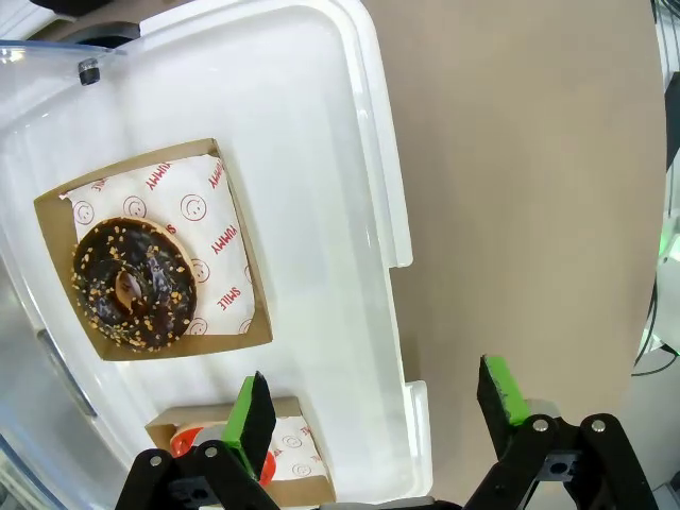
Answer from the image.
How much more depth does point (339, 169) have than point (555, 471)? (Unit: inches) Approximately 5.8 inches
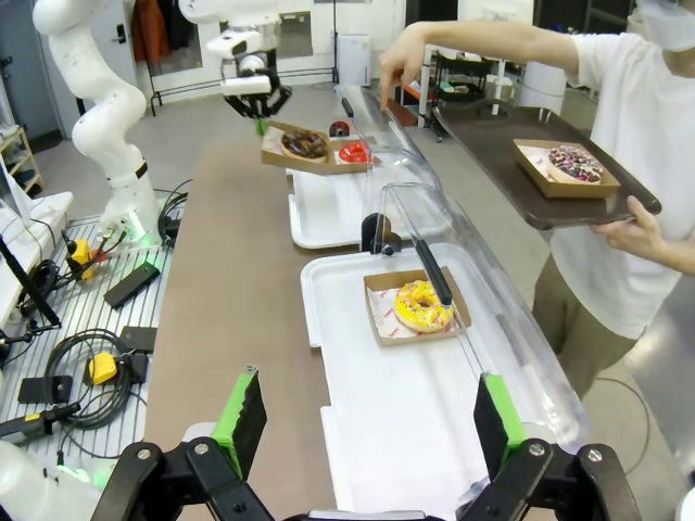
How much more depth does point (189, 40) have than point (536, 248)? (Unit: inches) Approximately 54.4 inches
